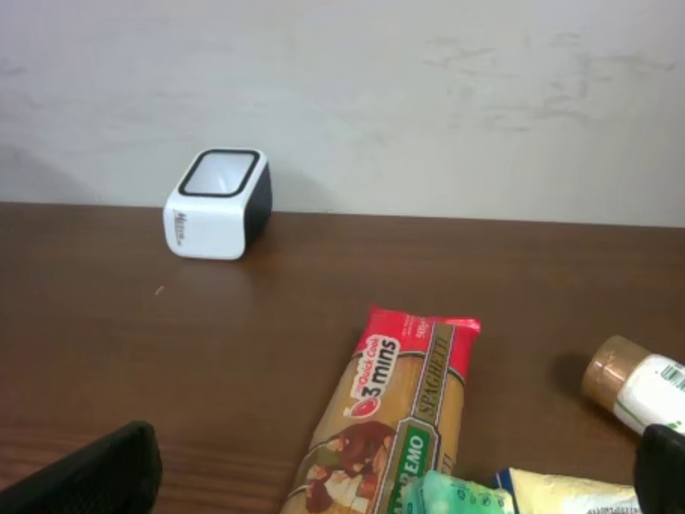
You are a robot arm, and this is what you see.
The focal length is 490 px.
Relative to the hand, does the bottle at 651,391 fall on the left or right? right
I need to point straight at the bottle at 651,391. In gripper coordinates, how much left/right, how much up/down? 0.155m right, then 0.119m down
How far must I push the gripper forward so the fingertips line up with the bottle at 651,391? 0.168m
